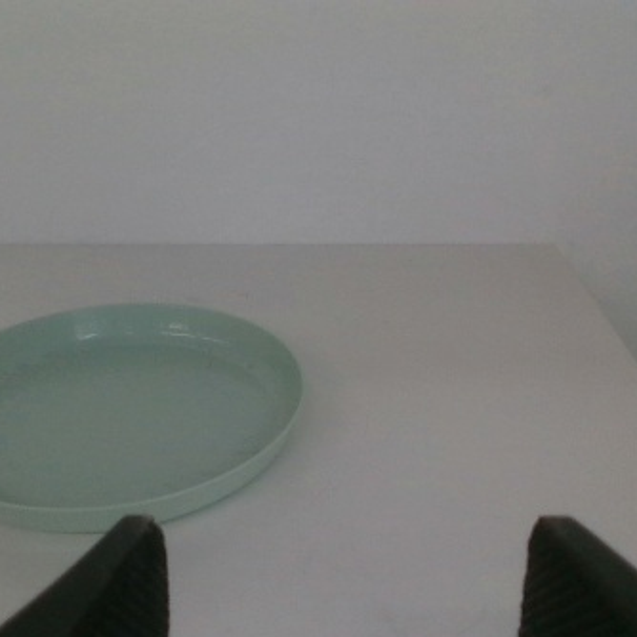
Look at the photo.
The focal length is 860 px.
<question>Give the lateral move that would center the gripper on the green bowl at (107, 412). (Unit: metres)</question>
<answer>0.11 m to the left.</answer>
